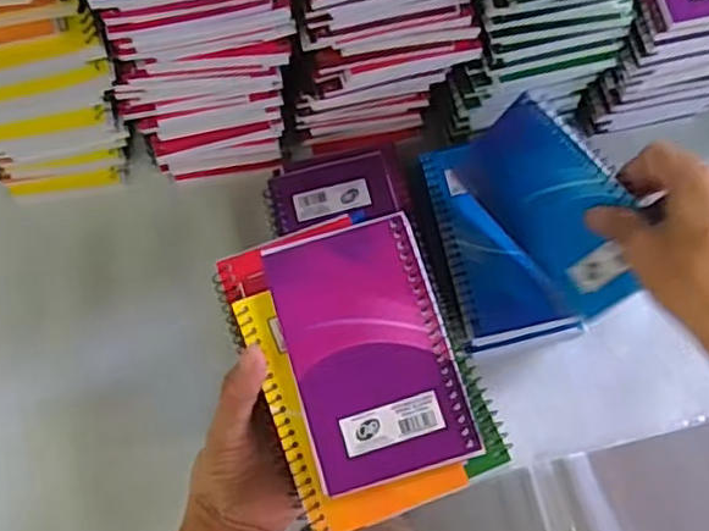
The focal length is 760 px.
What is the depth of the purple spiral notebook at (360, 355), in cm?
39.2
